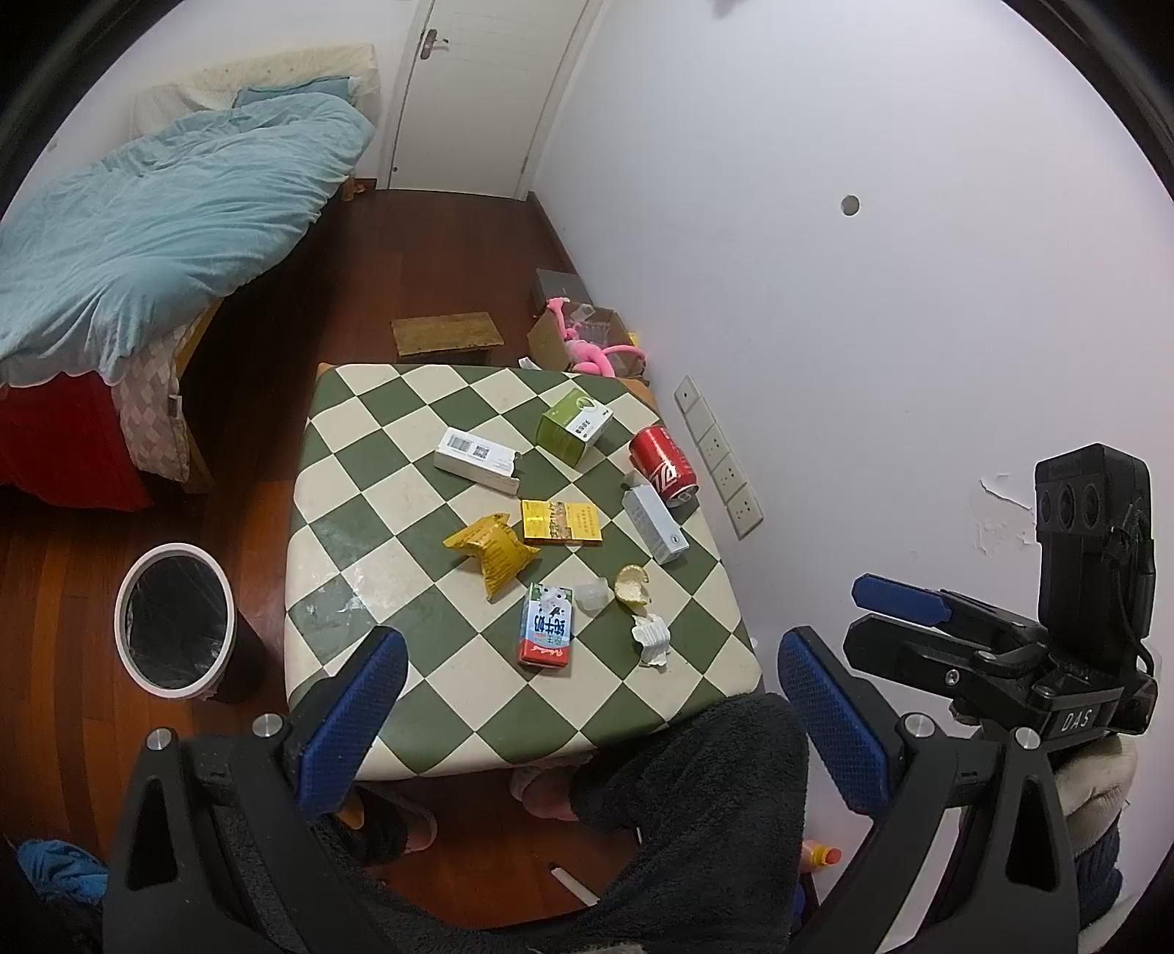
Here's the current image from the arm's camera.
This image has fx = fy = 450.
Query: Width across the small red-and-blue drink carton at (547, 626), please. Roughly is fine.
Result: The small red-and-blue drink carton at (547, 626): about 6 centimeters.
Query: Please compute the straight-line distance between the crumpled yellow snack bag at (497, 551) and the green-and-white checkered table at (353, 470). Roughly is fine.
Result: About 23 centimeters.
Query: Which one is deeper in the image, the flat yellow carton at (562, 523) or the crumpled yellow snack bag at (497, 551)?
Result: I'd go with the flat yellow carton.
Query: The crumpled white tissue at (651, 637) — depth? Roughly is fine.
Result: Maybe 50 centimeters.
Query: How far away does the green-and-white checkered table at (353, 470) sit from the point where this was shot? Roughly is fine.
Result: Roughly 53 centimeters.
